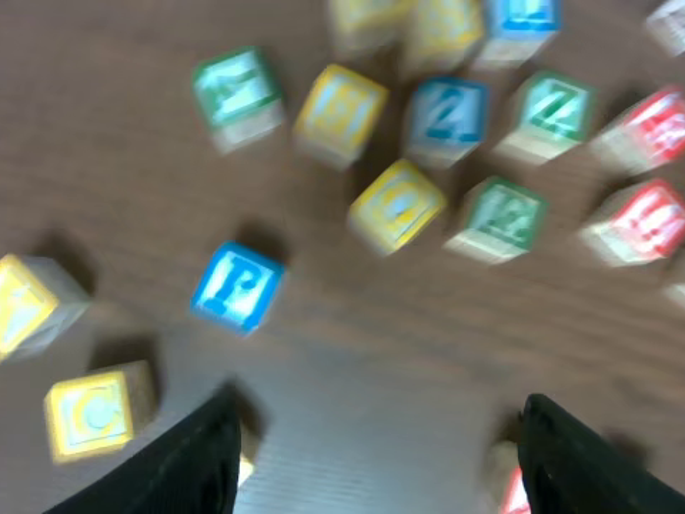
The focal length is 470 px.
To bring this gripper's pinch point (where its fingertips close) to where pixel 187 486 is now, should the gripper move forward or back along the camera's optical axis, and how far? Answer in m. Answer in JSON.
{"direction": "back", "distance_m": 0.022}

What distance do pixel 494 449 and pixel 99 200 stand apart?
0.237m

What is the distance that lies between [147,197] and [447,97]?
0.156m

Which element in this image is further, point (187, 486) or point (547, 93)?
point (547, 93)

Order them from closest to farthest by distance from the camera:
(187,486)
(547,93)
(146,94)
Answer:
(187,486)
(547,93)
(146,94)

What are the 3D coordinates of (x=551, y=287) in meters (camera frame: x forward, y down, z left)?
(0.244, 0.017, -0.114)

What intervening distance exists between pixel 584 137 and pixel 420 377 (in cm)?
16.2

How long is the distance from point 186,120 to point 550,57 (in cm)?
20.2

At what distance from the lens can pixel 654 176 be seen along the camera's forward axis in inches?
9.90

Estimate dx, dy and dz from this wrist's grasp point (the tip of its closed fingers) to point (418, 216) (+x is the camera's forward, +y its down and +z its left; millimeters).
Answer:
(118, -53, -30)

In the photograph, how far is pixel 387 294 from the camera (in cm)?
24.0

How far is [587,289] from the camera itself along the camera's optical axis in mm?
245

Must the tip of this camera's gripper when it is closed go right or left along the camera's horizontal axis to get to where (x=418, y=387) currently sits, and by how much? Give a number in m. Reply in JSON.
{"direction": "right", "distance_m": 0.034}

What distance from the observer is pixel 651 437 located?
0.788 ft

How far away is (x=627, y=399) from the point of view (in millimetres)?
241

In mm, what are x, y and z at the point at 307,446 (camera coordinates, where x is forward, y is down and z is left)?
(233, 94, 17)

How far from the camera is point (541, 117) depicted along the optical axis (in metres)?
0.219

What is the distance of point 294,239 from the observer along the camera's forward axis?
0.240 metres

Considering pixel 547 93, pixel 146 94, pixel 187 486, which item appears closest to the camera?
pixel 187 486

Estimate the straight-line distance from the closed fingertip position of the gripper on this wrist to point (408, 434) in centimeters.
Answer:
15.4

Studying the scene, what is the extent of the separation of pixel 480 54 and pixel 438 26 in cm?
3.9

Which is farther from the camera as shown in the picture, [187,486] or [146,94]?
[146,94]

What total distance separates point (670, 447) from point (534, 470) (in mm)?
222

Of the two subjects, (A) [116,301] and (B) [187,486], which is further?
(A) [116,301]

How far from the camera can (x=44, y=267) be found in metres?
0.220

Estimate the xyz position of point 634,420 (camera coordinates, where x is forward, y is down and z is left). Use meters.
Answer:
(0.240, 0.089, -0.160)

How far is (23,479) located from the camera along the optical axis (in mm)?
226
